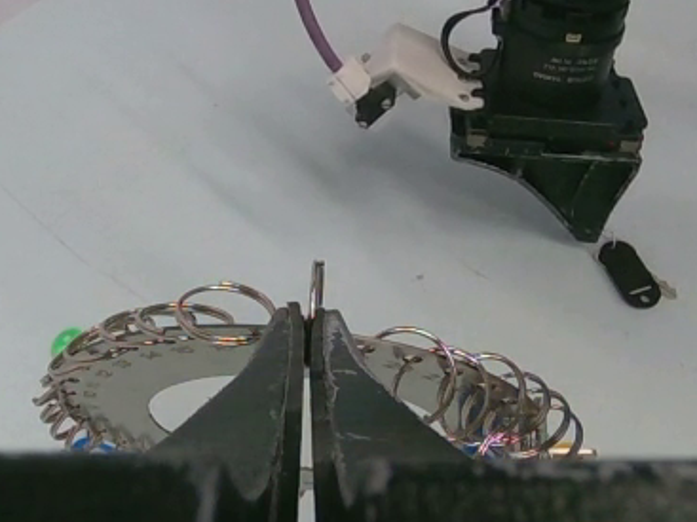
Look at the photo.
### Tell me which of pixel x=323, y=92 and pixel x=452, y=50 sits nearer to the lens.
pixel x=452, y=50

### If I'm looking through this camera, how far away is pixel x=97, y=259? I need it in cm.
about 50.2 centimeters

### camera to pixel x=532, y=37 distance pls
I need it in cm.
about 36.0 centimeters

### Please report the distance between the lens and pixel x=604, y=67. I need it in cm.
about 37.0 centimeters

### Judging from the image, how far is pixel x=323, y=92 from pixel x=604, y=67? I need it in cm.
about 24.5 centimeters

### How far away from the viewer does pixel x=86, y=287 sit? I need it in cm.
about 49.1 centimeters

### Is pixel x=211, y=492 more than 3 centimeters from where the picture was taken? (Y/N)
Y

